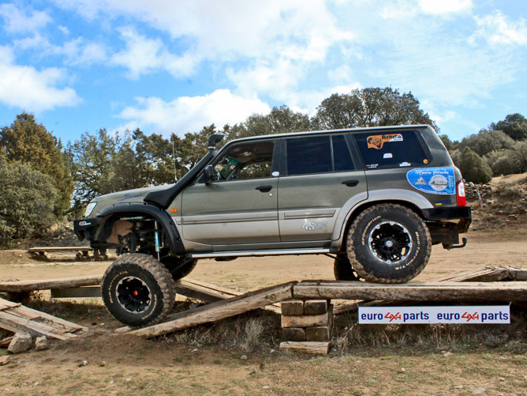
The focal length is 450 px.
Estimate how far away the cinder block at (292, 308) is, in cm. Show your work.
Opposite edges: (280, 308), (304, 307)
Physical size: about 27.2 cm
Size in the image = sqrt((304 - 280)^2 + (308 - 307)^2) = 24 px
Depth = focal length * physical size / size in the image = 450 * 27.2 / 24 = 510.0 cm
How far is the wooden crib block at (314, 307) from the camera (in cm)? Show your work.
Opposite edges: (304, 307), (328, 307)
Physical size: about 27.3 cm
Size in the image = 328 - 304 = 24 px
Depth = focal length * physical size / size in the image = 450 * 27.3 / 24 = 511.9 cm
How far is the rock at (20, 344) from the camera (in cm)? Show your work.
Opposite edges: (9, 343), (32, 343)
Physical size: about 30.4 cm
Size in the image = 32 - 9 = 23 px
Depth = focal length * physical size / size in the image = 450 * 30.4 / 23 = 594.8 cm
